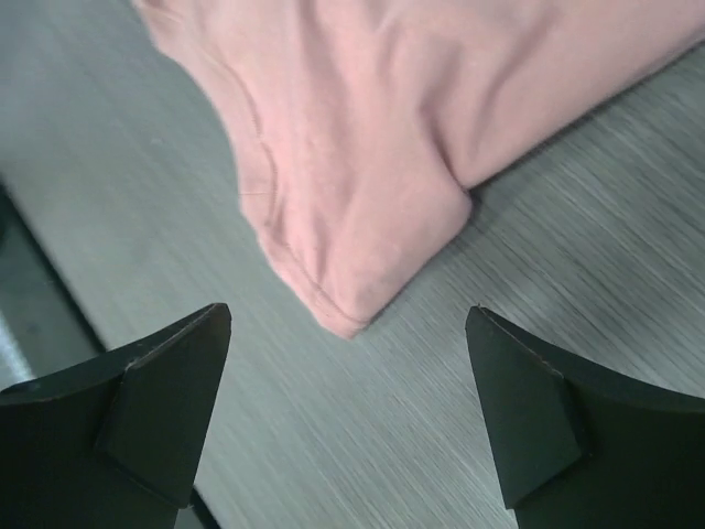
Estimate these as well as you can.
The depth of the spot at (x=422, y=198) is 18.8 cm.
The straight-line distance between the spot at (x=77, y=114) and the spot at (x=422, y=198) is 32.0 cm.
The z-distance from the camera to the spot at (x=61, y=174) is 37.3 cm.
